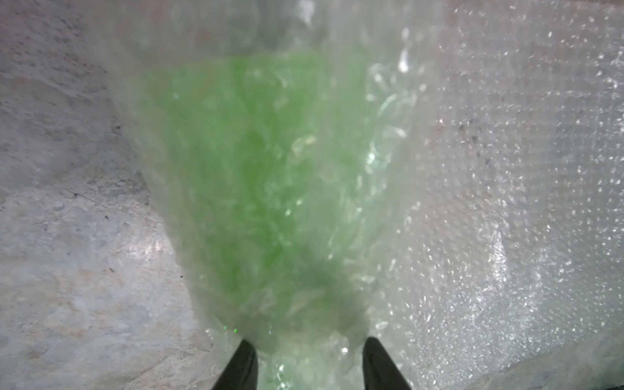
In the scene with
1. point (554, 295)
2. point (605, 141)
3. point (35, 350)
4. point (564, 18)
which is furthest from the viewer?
point (554, 295)

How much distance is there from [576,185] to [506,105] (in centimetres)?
11.2

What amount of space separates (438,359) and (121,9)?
1.046 ft

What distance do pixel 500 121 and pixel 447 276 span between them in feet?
0.372

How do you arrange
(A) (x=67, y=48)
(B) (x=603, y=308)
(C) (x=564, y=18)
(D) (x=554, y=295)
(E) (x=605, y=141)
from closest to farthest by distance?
(A) (x=67, y=48) < (C) (x=564, y=18) < (E) (x=605, y=141) < (D) (x=554, y=295) < (B) (x=603, y=308)

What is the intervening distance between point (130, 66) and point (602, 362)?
23.25 inches

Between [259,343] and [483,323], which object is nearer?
[259,343]

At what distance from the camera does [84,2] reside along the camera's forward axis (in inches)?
4.00

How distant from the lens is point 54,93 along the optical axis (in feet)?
0.349

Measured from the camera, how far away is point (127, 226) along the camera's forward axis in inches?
5.08

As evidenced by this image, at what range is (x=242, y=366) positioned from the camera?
0.077m

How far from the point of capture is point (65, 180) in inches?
4.56

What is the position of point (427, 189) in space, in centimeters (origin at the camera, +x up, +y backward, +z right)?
(0.3, -17.4, 7.7)

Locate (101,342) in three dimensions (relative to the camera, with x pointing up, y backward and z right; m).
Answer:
(-0.078, -0.142, -0.119)

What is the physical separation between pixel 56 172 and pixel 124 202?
0.092ft

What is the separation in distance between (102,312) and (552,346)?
43.3cm

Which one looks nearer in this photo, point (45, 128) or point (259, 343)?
point (45, 128)

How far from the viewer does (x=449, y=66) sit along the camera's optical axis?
0.153 metres

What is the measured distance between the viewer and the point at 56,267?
0.410ft

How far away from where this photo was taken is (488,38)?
6.09 inches

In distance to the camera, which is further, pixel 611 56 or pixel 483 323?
pixel 483 323

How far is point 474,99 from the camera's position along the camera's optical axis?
6.46 inches

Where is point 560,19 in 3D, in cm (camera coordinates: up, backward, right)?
(10.3, -16.5, 15.6)
